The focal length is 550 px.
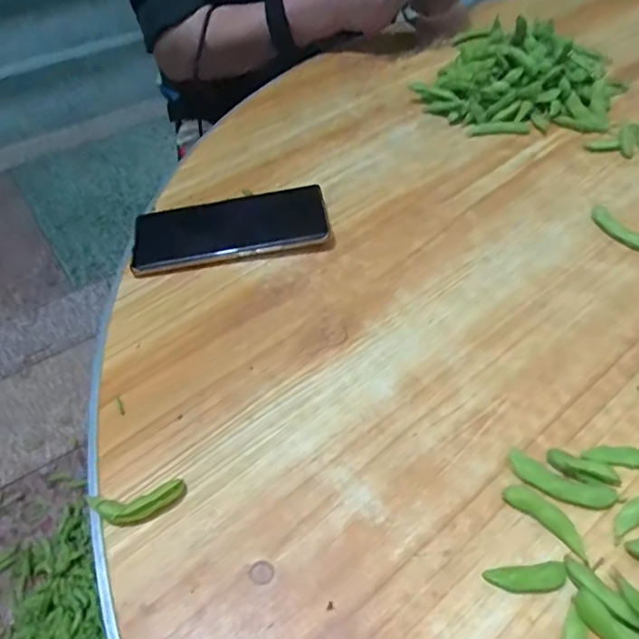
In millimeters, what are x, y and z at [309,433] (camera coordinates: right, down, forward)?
(-7, 71, 345)

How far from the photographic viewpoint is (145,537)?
307mm

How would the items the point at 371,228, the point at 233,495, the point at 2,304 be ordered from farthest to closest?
1. the point at 2,304
2. the point at 371,228
3. the point at 233,495

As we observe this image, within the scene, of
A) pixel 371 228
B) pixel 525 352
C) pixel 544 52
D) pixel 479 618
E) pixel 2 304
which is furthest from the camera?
pixel 2 304

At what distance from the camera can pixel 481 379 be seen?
36.0cm

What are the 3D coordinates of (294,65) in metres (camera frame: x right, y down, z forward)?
(-0.030, -0.305, 0.661)

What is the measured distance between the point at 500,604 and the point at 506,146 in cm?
41.3

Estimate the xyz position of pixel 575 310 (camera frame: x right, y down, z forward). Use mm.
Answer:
(182, -6, 391)

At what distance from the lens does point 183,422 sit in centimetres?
35.4

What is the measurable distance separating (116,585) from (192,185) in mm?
350

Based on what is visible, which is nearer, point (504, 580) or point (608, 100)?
point (504, 580)

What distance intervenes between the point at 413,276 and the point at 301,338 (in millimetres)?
102

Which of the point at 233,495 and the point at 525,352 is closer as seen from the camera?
the point at 233,495

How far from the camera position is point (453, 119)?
0.562m

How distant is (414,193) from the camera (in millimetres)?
497

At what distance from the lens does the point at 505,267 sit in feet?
1.388

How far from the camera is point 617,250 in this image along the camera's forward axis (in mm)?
427

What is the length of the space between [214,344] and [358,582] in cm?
18.9

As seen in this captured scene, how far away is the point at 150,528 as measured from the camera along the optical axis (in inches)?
12.21

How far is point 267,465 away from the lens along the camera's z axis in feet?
1.088

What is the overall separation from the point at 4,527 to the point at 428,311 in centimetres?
102.7

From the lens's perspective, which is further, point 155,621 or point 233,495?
point 233,495

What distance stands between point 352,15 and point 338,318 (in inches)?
16.44
